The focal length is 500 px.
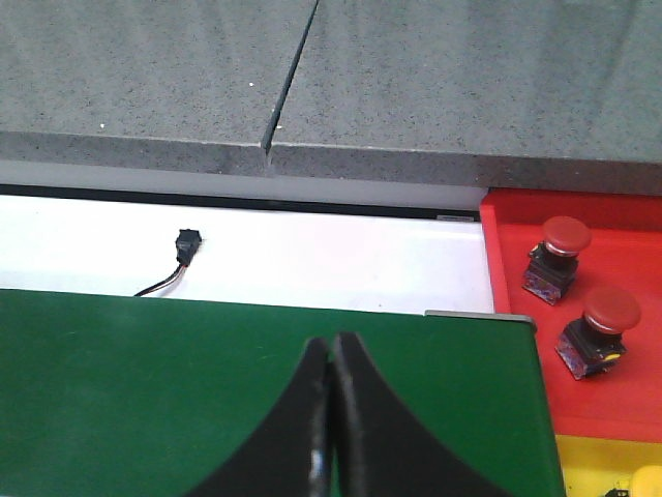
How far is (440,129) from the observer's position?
49.4cm

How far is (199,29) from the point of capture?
2.192 feet

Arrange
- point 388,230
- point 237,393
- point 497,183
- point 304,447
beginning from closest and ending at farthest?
1. point 304,447
2. point 237,393
3. point 497,183
4. point 388,230

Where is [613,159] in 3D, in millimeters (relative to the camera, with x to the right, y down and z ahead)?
(247, -69, 452)

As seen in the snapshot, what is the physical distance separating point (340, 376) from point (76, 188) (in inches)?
23.01

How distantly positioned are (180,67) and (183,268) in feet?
0.811

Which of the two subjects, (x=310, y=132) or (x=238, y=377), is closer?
(x=238, y=377)

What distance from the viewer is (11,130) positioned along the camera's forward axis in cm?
51.1

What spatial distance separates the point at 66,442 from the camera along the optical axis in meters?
0.322

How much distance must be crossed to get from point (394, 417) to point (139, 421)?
299 millimetres

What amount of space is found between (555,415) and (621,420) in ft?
0.222

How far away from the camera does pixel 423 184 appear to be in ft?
1.712

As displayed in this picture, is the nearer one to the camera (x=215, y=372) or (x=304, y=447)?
(x=304, y=447)

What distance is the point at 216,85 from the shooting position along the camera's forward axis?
0.565 meters

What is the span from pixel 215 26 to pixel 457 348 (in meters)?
0.537

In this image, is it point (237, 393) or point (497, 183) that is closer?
point (237, 393)

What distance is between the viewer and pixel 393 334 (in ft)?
1.200

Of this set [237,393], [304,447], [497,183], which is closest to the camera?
[304,447]

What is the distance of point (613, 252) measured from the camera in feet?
1.632

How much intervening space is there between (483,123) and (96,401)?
408mm

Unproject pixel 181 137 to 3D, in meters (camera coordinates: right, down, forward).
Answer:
(-0.149, -0.098, 0.495)

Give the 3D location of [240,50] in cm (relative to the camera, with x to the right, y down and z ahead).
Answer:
(-11.5, -23.0, 62.3)

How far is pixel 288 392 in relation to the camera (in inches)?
3.47
